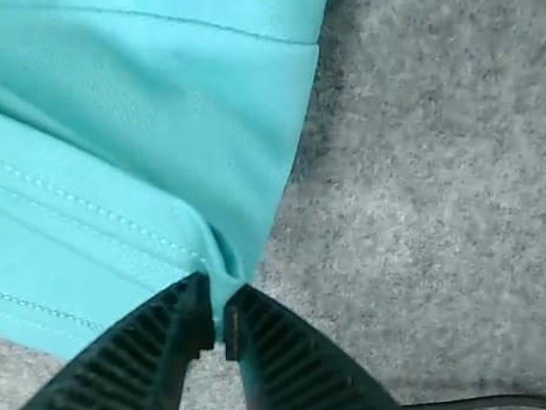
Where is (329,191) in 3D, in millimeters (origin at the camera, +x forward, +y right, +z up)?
(156, 16, 4)

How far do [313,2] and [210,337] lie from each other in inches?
3.28

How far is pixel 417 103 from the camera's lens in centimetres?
14.6

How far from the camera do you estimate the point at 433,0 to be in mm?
137

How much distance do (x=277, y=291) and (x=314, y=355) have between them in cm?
6.7

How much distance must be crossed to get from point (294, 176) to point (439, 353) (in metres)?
0.076

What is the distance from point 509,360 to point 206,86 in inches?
5.03

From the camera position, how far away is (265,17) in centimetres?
13.3

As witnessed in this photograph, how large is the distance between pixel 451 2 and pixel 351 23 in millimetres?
24

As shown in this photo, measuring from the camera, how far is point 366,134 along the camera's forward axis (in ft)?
0.491

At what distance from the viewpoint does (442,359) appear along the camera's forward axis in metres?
0.176

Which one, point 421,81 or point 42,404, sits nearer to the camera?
point 42,404

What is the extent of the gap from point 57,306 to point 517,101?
0.146 m

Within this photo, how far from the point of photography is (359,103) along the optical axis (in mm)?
147

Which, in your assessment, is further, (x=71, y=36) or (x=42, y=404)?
(x=71, y=36)

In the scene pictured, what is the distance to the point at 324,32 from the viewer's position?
0.139m

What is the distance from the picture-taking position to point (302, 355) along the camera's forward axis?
103 millimetres

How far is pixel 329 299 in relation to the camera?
0.169 m

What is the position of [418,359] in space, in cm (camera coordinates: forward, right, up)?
(17.7, 4.7, -5.0)

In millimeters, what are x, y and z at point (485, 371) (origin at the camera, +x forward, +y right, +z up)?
(178, 69, -54)

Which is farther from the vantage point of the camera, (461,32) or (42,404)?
(461,32)
